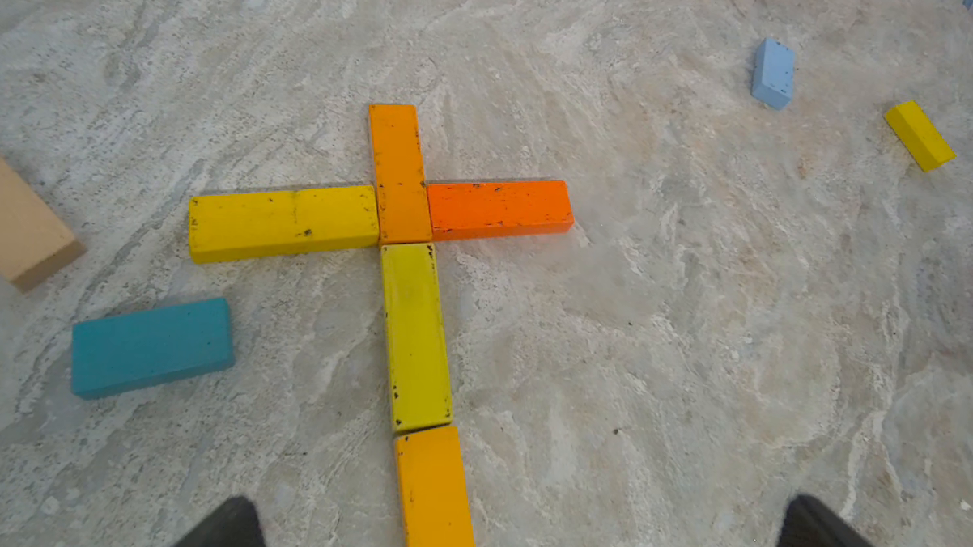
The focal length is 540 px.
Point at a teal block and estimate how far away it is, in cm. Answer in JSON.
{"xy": [150, 345], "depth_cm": 23.8}
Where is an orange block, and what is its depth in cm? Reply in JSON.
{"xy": [398, 175], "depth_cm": 31.1}
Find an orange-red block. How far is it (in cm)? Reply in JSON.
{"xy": [497, 209], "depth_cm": 32.1}
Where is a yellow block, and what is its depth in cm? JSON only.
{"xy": [282, 222], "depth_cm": 27.9}
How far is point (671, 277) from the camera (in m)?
0.35
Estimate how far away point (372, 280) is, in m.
0.29
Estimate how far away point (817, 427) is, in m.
0.34
